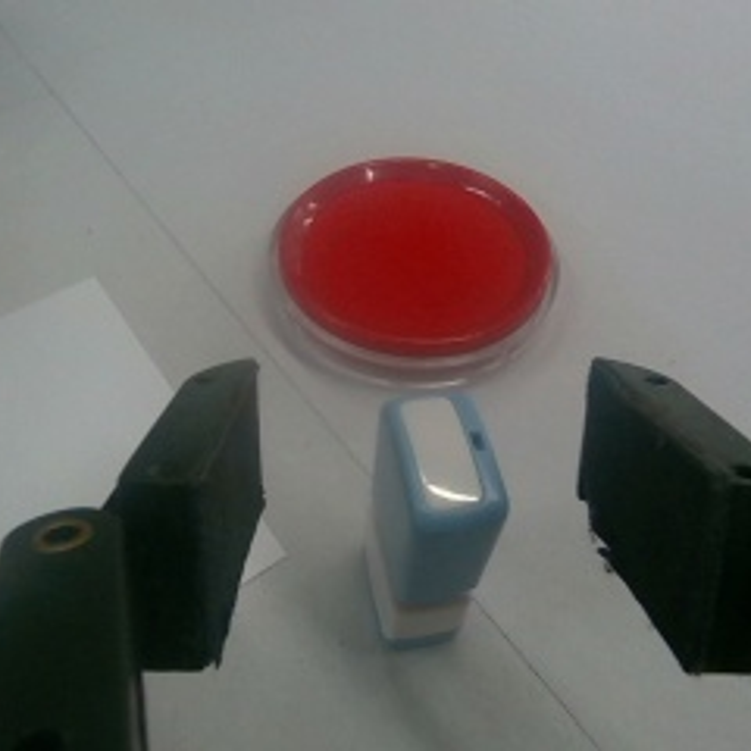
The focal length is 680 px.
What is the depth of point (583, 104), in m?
0.257
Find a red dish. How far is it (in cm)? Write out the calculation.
Pixel: (414, 261)
Endpoints: (276, 261), (552, 261)
Span in the image = 552 - 276 = 276 px
Real span ≈ 7.4 cm
Distance from the camera = focal length * real span / span in the image = 680 * 7.4 / 276 = 18.2 cm
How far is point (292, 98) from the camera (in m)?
0.257
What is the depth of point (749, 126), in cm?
25.0
